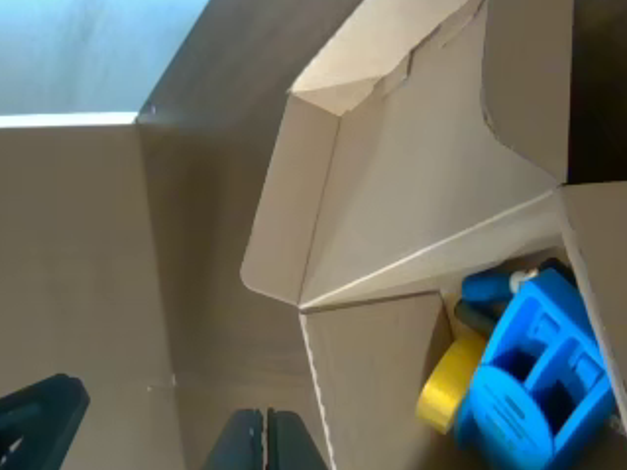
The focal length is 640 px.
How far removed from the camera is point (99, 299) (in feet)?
3.15

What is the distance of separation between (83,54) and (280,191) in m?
0.52

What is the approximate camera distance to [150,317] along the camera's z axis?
986 millimetres

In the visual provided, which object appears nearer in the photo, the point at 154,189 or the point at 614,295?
the point at 614,295

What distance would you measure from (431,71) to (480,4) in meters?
0.04

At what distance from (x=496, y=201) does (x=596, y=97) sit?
11.0cm

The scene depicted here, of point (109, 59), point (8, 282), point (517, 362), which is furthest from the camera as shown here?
point (8, 282)

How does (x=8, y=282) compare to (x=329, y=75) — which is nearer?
(x=329, y=75)

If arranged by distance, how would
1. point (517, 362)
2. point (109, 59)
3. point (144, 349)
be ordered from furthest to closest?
point (144, 349) → point (109, 59) → point (517, 362)

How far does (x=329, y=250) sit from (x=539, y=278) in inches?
4.61

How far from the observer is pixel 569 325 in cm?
26.2

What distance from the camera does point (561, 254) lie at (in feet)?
1.04

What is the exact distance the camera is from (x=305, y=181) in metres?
0.39

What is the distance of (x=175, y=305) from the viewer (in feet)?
3.07

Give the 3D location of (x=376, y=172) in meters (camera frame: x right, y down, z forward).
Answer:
(0.032, -0.033, 0.336)

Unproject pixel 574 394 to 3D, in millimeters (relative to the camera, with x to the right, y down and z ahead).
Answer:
(112, 68, 286)

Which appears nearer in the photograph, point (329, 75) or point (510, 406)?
point (510, 406)

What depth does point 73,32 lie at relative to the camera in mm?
721

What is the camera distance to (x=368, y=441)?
0.35m

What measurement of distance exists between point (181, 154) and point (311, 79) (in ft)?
1.59

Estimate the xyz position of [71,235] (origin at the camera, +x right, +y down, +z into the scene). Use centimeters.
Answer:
(-37.3, 0.0, 95.8)

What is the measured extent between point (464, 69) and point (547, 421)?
6.21 inches

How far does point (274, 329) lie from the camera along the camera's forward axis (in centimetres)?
63.9
